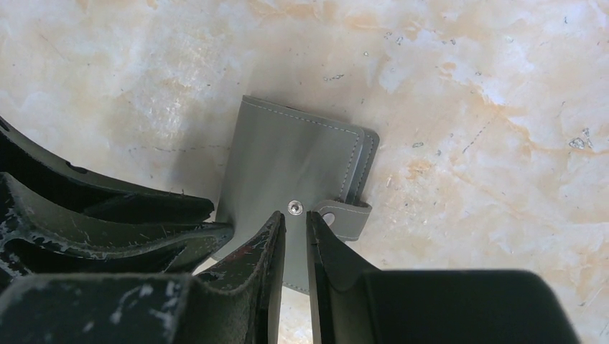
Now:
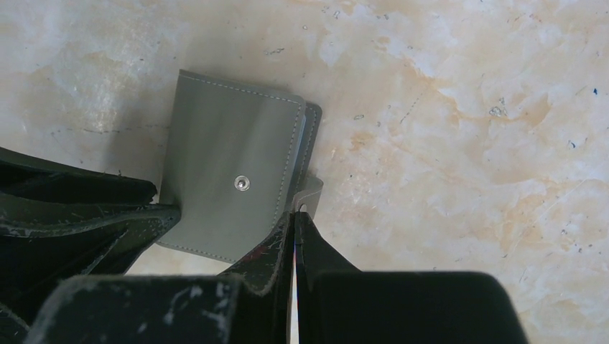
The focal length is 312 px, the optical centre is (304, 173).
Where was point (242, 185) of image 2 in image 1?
[295, 210]
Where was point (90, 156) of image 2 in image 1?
[158, 172]
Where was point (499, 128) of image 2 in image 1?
[581, 162]
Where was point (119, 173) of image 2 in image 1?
[182, 192]
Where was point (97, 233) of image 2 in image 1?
[163, 251]
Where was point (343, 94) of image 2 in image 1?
[402, 121]
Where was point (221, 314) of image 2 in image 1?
on the gripper
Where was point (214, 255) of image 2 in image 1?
hidden
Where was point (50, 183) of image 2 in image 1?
[126, 202]
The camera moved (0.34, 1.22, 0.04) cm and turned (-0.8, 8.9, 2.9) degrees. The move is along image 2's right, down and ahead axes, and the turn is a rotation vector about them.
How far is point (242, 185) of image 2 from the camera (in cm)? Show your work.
Same point in image 1: (295, 210)
Lens distortion: small
With the camera's turn undone = (295, 210) rotated by (0.8, -8.9, -2.9) degrees = (248, 208)
Disparity in y = 208 − 185 = 23 px
Pixels from centre = 208 − 173 = 35 px
Depth = (focal length × move down − pixels from centre × move ahead) / disparity = (312 × 1.22 − 35 × 0.04) / 23 = (380.64 − 1.4) / 23 = 379.24 / 23 = 16.5 cm
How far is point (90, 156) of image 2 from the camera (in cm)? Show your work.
Same point in image 1: (158, 172)
Lens distortion: small
With the camera's turn undone = (158, 172) rotated by (0.8, -8.9, -2.9) degrees = (94, 177)
Disparity in y = 177 − 156 = 21 px
Pixels from centre = 177 − 173 = 4 px
Depth = (focal length × move down − pixels from centre × move ahead) / disparity = (312 × 1.22 − 4 × 0.04) / 21 = (380.64 − 0.16) / 21 = 380.48 / 21 = 18.1 cm
